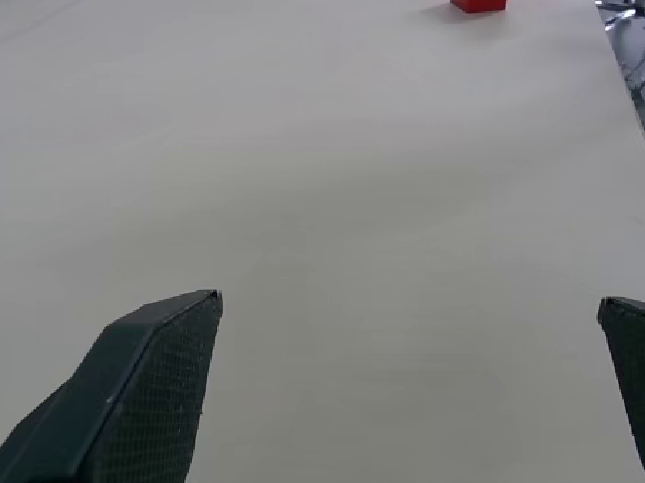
Prompt: Looking at this photo, is the spot at [99, 342] or the spot at [591, 150] farther from where the picture was taken?
Response: The spot at [591, 150].

Prompt: The spot at [547, 36] and the spot at [116, 329]: distance?
Response: Approx. 381 mm.

Prompt: Camera-to-spot at [605, 52] range?
Response: Approx. 354 mm.

Prompt: How far into the scene is the spot at [116, 329], counting from the camera?
Response: Approx. 78 mm.

Prompt: Tell me how far into the scene the spot at [547, 36] sits, measured from the camera.
Response: Approx. 378 mm.

Prompt: which of the spot at [126, 322] and the spot at [486, 39] does the camera see from farther away
Response: The spot at [486, 39].

